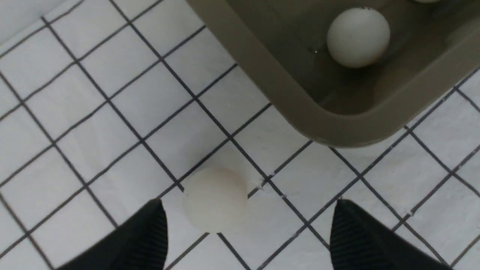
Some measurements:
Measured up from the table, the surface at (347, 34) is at 3.2cm.
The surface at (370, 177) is 0.0cm above the table.
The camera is 23.3cm above the table.
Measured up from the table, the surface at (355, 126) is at 8.8cm.
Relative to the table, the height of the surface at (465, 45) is 8.9cm.
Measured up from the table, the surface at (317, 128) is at 8.7cm.
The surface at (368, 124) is 8.8cm above the table.
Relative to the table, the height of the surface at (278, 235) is 0.0cm.
